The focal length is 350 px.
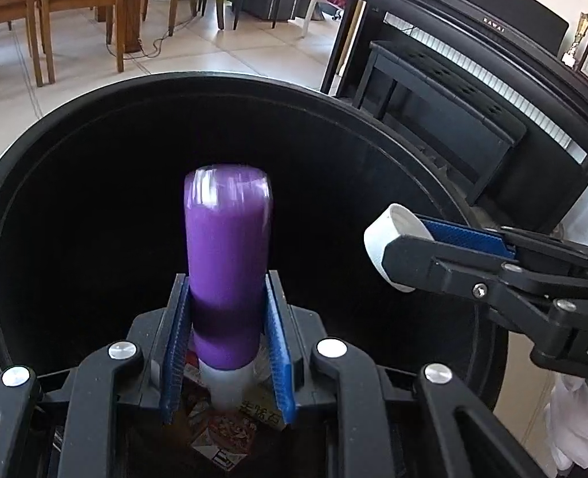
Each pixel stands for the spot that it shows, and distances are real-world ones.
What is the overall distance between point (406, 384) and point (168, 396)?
0.183 feet

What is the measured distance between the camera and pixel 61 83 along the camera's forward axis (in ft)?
4.487

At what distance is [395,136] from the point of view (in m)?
0.261

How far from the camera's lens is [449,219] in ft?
0.753

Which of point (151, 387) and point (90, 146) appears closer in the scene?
point (151, 387)

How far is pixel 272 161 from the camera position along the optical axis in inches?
11.04

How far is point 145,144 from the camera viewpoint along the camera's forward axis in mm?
213

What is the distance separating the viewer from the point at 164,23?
213.7 centimetres

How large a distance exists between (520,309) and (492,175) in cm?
144.8

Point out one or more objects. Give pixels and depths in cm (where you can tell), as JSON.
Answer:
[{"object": "printed snack wrapper", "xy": [229, 430]}, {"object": "black bin", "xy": [17, 215], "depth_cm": 12.6}, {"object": "piano", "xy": [493, 26], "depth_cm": 105.8}, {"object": "purple bottle", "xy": [226, 261], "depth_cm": 10.3}]

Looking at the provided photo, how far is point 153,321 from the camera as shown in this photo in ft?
0.288

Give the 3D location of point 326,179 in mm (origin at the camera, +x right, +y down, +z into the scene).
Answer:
(28, -49, 290)

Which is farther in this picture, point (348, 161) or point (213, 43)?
point (213, 43)

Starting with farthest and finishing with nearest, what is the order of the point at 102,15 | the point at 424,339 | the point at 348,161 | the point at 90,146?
the point at 102,15, the point at 348,161, the point at 424,339, the point at 90,146

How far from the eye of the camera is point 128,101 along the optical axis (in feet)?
0.624

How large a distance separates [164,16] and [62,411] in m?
2.949

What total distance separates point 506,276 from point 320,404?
75 mm

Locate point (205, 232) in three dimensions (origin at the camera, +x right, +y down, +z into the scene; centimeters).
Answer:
(-2.6, -0.2, 10.1)
